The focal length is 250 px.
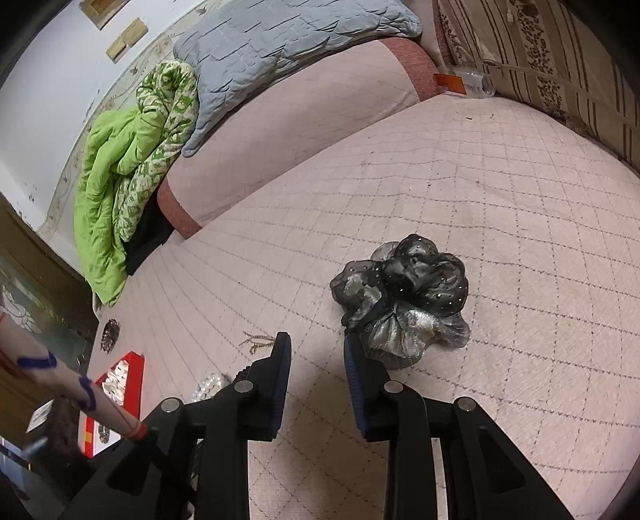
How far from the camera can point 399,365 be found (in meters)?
0.15

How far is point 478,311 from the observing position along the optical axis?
0.486 ft

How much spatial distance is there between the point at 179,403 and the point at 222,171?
0.54m

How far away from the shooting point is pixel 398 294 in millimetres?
152

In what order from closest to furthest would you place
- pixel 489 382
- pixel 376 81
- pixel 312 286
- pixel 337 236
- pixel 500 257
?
pixel 489 382
pixel 500 257
pixel 312 286
pixel 337 236
pixel 376 81

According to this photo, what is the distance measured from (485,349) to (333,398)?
11.7cm

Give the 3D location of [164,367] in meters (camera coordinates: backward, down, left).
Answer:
(-0.299, 0.137, 0.226)

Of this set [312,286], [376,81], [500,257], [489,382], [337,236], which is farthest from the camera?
[376,81]

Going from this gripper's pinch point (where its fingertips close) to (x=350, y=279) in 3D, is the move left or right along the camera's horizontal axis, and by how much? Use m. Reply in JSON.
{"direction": "right", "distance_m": 0.023}

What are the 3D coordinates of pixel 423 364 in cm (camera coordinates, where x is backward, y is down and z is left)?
(-15.1, 6.1, -7.4)

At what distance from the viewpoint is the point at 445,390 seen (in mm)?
132

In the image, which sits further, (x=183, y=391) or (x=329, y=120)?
(x=329, y=120)

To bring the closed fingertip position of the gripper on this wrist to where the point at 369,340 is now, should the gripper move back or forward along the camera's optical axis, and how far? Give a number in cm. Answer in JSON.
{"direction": "forward", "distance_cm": 2.6}

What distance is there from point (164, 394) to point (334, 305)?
27.0cm

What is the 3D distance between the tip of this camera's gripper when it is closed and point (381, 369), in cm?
4.7

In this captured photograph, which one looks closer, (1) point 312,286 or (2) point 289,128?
(1) point 312,286

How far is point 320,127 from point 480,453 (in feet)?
1.78

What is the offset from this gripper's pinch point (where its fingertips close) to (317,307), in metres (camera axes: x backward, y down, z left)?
(-0.101, -0.007, -0.001)

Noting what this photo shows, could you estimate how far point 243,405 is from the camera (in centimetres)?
7.0

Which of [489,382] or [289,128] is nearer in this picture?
[489,382]

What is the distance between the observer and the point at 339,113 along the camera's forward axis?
1.409 ft

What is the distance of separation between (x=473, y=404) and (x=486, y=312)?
108mm

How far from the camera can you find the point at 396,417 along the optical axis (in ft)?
0.21

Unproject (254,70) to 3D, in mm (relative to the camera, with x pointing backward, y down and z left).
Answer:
(-369, -433, 128)

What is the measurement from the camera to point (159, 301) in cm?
43.8

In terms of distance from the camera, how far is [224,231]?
45.3cm

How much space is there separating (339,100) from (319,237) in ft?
1.13
